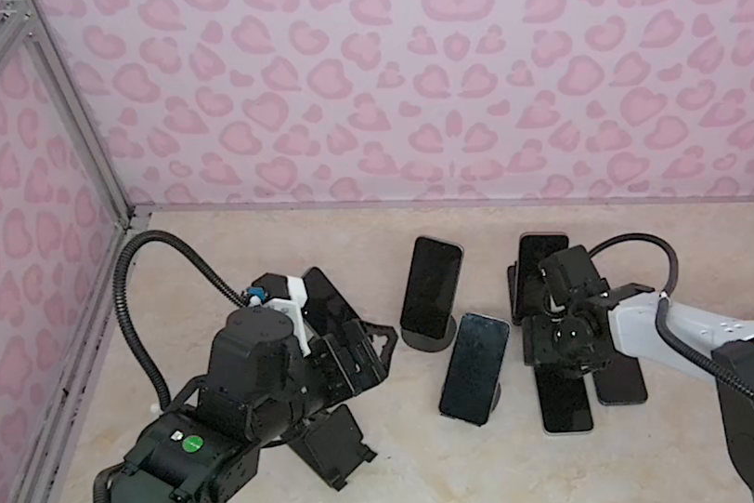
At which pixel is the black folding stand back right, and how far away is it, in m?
(515, 314), 1.074 m
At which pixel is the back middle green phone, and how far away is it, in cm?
(434, 267), 96.8 cm
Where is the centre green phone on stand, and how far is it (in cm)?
(478, 351), 94.0 cm
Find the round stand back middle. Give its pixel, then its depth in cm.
(423, 341), 103.5 cm
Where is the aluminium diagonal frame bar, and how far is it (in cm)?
(9, 34), 88.3 cm
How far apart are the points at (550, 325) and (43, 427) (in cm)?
74.2
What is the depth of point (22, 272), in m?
0.986
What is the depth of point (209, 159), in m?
1.180
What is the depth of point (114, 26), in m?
0.990
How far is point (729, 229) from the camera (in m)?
1.209
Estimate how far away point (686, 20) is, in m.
1.011
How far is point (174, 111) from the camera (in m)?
1.110
